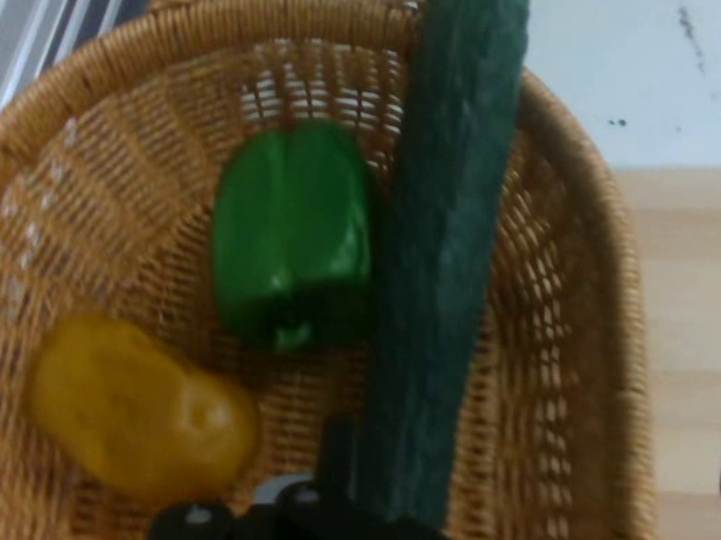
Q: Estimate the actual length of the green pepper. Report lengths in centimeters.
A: 8.3
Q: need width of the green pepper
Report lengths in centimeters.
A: 5.9
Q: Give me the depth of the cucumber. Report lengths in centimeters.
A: 26.0
